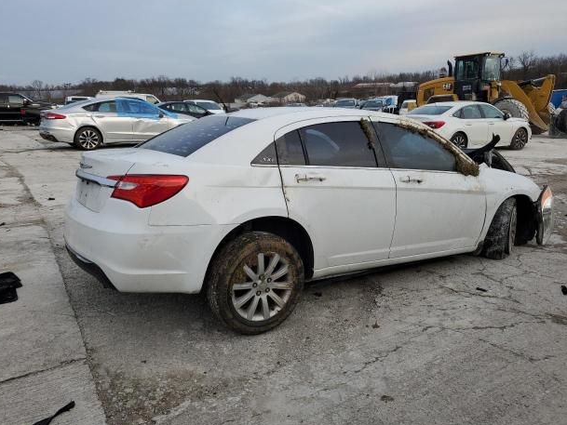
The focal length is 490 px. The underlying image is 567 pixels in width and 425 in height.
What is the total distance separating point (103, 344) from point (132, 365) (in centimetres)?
36

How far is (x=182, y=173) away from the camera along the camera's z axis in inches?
122

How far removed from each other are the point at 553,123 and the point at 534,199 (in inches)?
720

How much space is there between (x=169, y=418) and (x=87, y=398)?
0.51 m

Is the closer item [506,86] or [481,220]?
[481,220]

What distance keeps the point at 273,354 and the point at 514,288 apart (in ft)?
7.71

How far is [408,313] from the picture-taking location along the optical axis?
12.3 feet

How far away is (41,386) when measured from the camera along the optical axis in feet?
9.08

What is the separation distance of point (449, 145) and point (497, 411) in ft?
8.18

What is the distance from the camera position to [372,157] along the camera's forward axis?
3885 millimetres

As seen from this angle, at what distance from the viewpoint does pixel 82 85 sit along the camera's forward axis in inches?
2983

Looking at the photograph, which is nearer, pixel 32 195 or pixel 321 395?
pixel 321 395

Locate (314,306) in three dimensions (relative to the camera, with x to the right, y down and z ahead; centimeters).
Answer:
(25, 75, 389)

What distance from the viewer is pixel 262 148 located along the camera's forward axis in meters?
3.41

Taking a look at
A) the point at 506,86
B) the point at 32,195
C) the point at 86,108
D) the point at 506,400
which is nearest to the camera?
the point at 506,400

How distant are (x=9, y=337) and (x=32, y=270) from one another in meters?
1.39

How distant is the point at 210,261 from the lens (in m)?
3.20

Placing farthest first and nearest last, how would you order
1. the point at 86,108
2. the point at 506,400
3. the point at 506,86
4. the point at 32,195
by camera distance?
the point at 506,86
the point at 86,108
the point at 32,195
the point at 506,400

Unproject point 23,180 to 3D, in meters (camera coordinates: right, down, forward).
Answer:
(-5.06, -0.62, 9.51)

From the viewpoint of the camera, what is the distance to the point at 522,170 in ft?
36.8

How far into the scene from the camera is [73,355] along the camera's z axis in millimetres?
3086

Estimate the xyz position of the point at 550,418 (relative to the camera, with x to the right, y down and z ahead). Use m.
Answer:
(1.39, 1.08, 2.53)

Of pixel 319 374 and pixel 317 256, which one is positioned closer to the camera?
pixel 319 374
